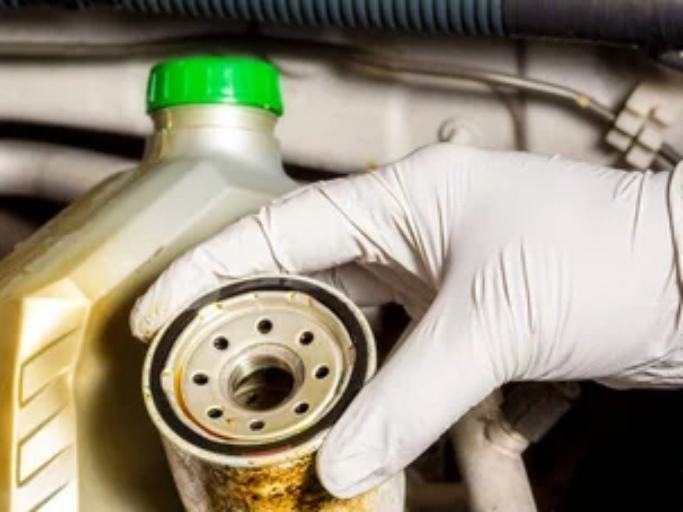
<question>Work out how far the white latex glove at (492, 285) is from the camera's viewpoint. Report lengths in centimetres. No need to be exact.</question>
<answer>Somewhere near 84 centimetres.</answer>
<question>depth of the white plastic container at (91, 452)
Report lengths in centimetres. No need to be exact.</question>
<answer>86 centimetres or so.</answer>
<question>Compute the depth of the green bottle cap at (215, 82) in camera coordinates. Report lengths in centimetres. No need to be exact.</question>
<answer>I'd say 89 centimetres.</answer>
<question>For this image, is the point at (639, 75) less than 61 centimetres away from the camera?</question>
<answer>No</answer>
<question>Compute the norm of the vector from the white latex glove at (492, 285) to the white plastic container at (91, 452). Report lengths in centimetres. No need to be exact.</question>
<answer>It comes to 15 centimetres.</answer>
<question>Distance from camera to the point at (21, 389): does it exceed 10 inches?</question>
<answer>Yes</answer>
